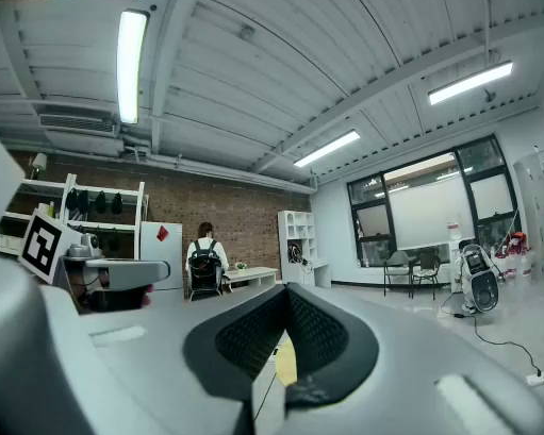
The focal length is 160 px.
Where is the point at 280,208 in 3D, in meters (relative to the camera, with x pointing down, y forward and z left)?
(-0.198, 3.735, -0.197)

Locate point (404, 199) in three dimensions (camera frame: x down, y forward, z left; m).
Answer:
(-0.336, 2.670, -2.696)

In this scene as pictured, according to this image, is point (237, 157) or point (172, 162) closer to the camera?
point (172, 162)

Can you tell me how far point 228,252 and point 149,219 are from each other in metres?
1.422

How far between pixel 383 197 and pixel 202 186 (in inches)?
145.67

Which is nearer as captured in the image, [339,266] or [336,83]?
[336,83]

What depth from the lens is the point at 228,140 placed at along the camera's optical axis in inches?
95.66

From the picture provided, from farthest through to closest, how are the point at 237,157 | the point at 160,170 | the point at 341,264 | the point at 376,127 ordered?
the point at 341,264
the point at 237,157
the point at 160,170
the point at 376,127

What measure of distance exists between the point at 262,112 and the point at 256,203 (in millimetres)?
1884

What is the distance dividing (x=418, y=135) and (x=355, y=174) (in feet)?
5.427

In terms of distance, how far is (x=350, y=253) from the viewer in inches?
135.12

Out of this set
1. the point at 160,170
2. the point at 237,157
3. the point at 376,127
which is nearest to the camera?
the point at 376,127

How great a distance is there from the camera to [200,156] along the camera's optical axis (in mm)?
2829

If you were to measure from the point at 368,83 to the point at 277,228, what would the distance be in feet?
10.000

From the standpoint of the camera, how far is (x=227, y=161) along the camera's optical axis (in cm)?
309.2

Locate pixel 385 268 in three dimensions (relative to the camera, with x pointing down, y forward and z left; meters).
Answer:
(1.004, 2.563, -2.122)

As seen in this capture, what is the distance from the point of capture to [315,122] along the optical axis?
6.352 ft

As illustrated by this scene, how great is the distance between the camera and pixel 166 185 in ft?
7.949

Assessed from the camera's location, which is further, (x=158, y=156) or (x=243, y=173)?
(x=243, y=173)

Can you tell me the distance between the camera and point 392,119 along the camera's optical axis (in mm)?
1799

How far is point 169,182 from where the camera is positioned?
8.080 ft

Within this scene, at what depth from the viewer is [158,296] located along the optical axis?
65.77 inches

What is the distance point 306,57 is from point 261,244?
3.050 m
